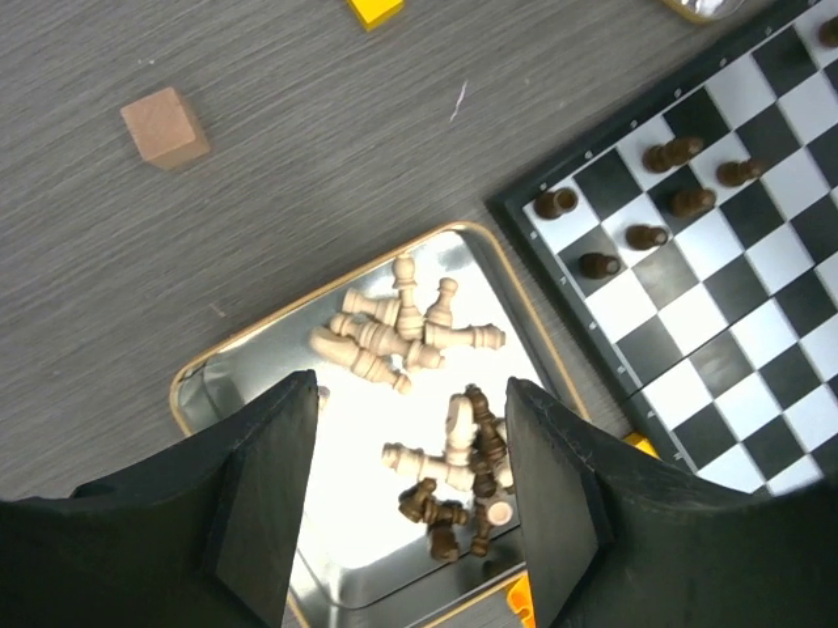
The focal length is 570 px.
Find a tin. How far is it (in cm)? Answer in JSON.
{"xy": [215, 393], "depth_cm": 33.2}
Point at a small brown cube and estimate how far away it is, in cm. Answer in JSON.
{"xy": [165, 127], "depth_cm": 29.4}
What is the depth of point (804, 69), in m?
0.327
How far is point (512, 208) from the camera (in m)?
0.321
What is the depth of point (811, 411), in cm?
34.3
